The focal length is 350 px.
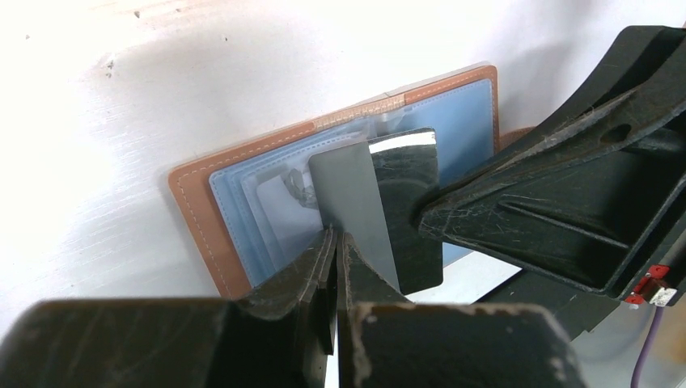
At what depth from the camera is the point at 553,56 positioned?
199 mm

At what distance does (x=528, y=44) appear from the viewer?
0.611ft

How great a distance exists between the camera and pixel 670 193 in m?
0.12

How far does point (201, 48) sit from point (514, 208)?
13.2cm

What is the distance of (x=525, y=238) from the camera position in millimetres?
150

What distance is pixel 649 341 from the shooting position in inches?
17.70

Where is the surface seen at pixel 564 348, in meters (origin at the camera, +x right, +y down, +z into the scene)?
(0.019, 0.013, 0.031)

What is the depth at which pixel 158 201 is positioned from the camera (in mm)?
123

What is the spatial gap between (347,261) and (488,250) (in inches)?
3.12

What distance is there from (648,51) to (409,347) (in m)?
0.17

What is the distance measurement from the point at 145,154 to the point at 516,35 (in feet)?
0.59

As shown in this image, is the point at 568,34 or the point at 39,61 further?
the point at 568,34

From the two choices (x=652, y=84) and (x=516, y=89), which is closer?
(x=652, y=84)

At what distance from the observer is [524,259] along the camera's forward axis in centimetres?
15.1

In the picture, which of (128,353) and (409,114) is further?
(409,114)

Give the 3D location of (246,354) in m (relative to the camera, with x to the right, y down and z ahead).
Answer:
(-0.012, 0.019, 0.042)

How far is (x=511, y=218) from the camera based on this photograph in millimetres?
147
